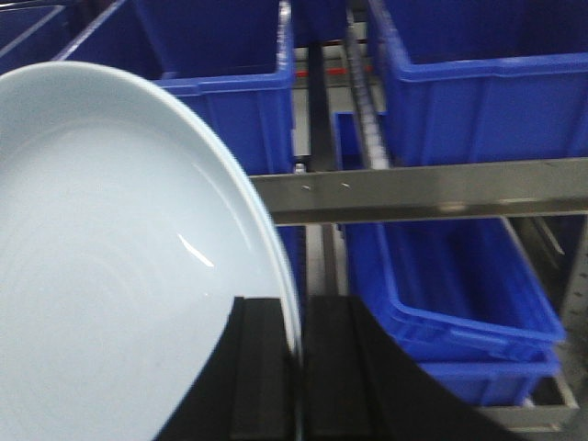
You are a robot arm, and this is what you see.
Operator: Compute the depth of the pale plate at (x=110, y=266) in camera coordinates. Use mm. Roughly is fine. Tell me briefly. If something is missing from the image, reply "NOT_FOUND".
Robot: Depth: 150 millimetres.
Operator: Estimate the camera's range to the point at (x=177, y=92). Use mm. Roughly is fine. Tell me briefly.
Robot: 585 millimetres.
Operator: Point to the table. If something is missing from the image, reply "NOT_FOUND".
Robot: NOT_FOUND
Operator: Next: the point at (x=308, y=382) or the point at (x=496, y=46), which is closer to the camera? Tell me briefly.
Robot: That would be the point at (x=308, y=382).
